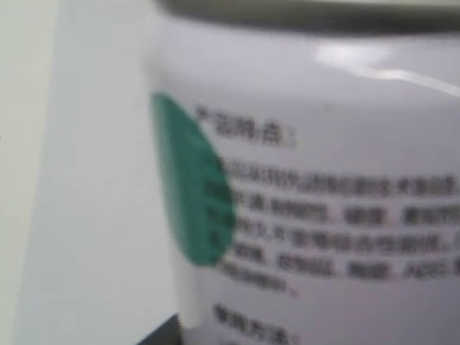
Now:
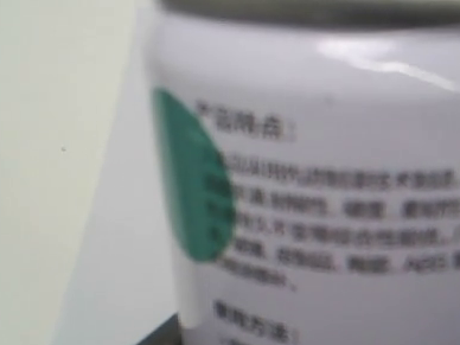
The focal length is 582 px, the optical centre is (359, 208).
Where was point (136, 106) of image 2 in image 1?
[65, 82]
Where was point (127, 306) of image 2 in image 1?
[83, 298]
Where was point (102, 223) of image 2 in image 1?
[45, 212]
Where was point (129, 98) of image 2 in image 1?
[57, 75]
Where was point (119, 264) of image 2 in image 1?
[69, 255]
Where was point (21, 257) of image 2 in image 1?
out of view
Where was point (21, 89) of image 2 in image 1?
out of view
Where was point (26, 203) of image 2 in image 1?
out of view
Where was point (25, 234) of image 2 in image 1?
out of view
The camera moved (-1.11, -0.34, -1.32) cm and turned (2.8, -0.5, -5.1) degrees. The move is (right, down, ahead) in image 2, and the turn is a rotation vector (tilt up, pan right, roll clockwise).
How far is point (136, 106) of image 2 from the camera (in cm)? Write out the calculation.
Same point in image 1: (65, 82)
Lens distortion: small
Corrected for the turn = (65, 82) rotated by (-2.8, 0.5, 5.1) degrees = (85, 87)
Parallax in x = 85 - 136 = -51 px
Pixels from centre = 85 - 359 = -274 px
Depth = (focal length * move right - pixels from centre * move ahead) / parallax = (582 * (-1.11) - (-274) * (-1.32)) / (-51) = (-646.02 - 361.68) / (-51) = -1007.7 / (-51) = 19.8 cm
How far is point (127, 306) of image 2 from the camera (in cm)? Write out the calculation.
Same point in image 1: (83, 298)
Lens distortion: small
Corrected for the turn = (83, 298) rotated by (-2.8, 0.5, 5.1) degrees = (79, 302)
Parallax in x = 79 - 127 = -48 px
Pixels from centre = 79 - 359 = -280 px
Depth = (focal length * move right - pixels from centre * move ahead) / parallax = (582 * (-1.11) - (-280) * (-1.32)) / (-48) = (-646.02 - 369.6) / (-48) = -1015.62 / (-48) = 21.2 cm
